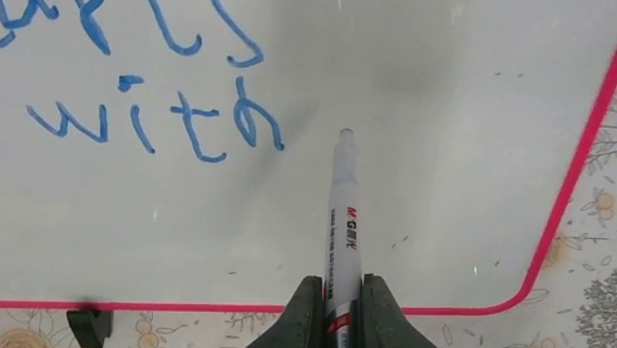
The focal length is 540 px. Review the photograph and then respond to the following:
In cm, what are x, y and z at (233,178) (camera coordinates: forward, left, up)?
(24.1, 3.2, -0.2)

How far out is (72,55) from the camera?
0.692ft

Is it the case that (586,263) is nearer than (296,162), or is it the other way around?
(296,162)

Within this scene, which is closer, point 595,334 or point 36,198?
point 36,198

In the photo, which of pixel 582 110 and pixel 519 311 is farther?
pixel 519 311

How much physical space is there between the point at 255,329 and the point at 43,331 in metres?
0.132

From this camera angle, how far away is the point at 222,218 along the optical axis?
258 millimetres

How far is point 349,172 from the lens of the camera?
0.167 m

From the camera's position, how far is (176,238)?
0.270 m

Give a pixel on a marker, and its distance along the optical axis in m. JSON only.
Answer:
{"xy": [344, 210], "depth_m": 0.153}

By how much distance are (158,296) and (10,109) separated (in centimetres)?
12.4

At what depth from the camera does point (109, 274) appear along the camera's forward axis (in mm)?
294

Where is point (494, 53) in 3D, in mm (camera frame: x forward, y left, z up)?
(191, -66, 42)

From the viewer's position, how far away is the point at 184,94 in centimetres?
21.6

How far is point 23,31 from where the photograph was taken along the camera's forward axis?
0.207 meters

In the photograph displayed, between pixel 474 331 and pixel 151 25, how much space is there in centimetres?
25.2

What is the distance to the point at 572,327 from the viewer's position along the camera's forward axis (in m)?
0.323

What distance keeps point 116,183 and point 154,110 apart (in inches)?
1.90
